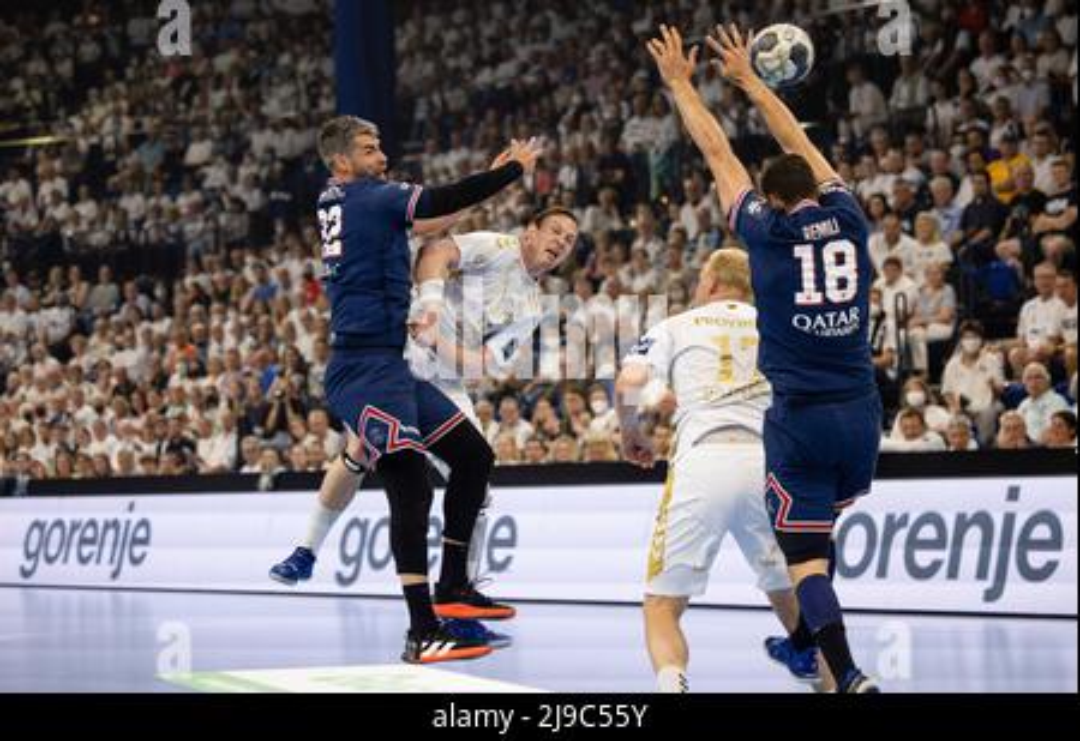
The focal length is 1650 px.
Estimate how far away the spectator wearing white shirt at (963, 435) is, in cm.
1452.3
